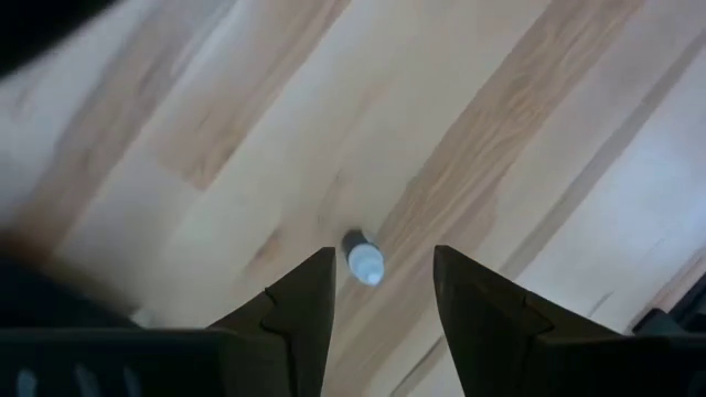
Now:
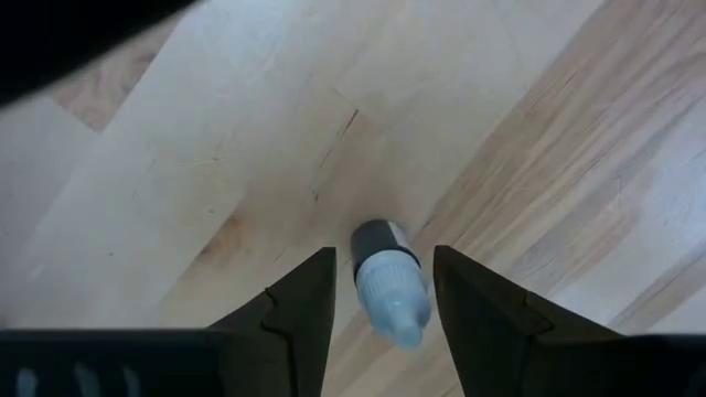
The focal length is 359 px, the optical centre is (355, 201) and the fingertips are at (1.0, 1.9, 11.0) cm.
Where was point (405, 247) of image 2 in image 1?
[370, 243]
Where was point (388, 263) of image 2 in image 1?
[363, 251]
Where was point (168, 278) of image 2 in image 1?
[236, 270]
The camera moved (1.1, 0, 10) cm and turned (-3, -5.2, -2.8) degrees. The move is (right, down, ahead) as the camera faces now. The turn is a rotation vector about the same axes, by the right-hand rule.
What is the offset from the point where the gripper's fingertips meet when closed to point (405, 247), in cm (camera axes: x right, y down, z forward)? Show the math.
In image 1: (370, 243)
Lens distortion: small, but there's too little parallax to triangulate reliably
Estimated depth: about 9.9 cm
Right of the camera = (x - centre x) * depth / focal length = (405 - 355) * 9.9 / 359 = 1.4 cm
Down from the camera = (y - centre y) * depth / focal length = (247 - 201) * 9.9 / 359 = 1.3 cm
Offset = (right, down, depth) - fingertips = (1.4, 1.3, 9.9) - (1.0, 1.9, 11.0) = (0.4, -0.6, -1.1) cm
Is that point where the fingertips would close? yes
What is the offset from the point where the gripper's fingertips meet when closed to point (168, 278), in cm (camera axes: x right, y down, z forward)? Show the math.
In image 1: (236, 270)
Lens distortion: small
Without the rotation = (236, 270) rotated by (3, 5.2, 2.8) degrees = (269, 244)
Disparity in x = 269 - 168 = 101 px
Pixels from centre = 269 - 355 = -86 px
Depth = (focal length * move right - pixels from centre * move ahead) / disparity = (359 * 1.1 - (-86) * 10) / 101 = (394.9 - (-860)) / 101 = 1254.9 / 101 = 12.4 cm
Right of the camera = (x - centre x) * depth / focal length = (168 - 355) * 12.4 / 359 = -6.5 cm
Down from the camera = (y - centre y) * depth / focal length = (278 - 201) * 12.4 / 359 = 2.7 cm
Offset = (right, down, depth) - fingertips = (-6.5, 2.7, 12.4) - (1.0, 1.9, 11.0) = (-7.5, 0.8, 1.4) cm
Is that point where the fingertips would close? no
